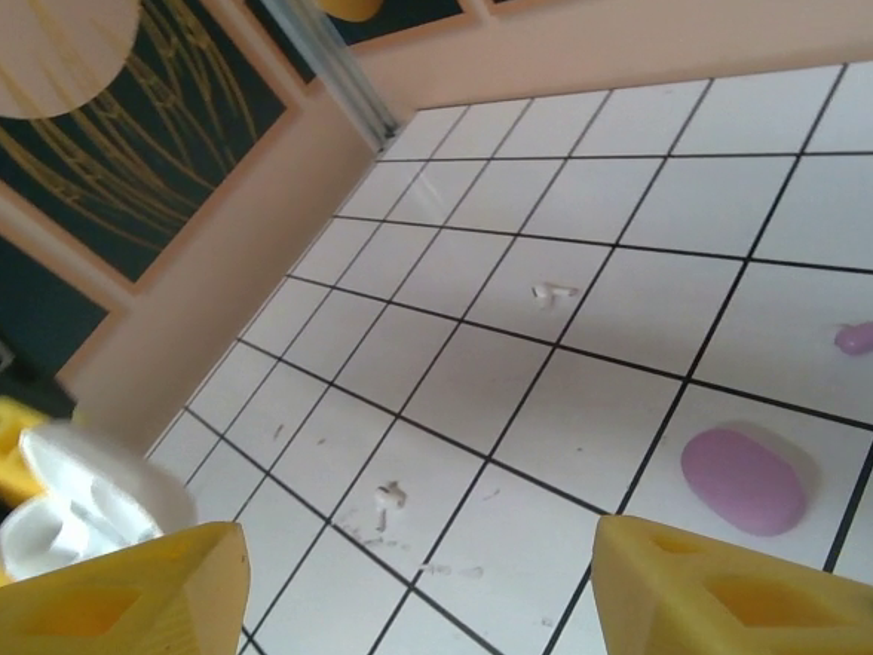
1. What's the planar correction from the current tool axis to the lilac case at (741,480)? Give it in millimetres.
166mm to the right, then 125mm down
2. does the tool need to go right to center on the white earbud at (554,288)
yes
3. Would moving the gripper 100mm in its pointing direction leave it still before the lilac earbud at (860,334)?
yes
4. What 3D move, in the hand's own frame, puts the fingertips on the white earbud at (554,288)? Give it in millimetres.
116mm to the right, then 107mm down, then 372mm forward
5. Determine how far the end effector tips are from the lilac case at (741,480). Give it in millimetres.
approx. 264mm
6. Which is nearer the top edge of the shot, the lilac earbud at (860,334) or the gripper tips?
the lilac earbud at (860,334)
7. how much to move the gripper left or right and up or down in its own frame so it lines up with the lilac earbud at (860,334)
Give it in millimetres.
247mm to the right, then 71mm down
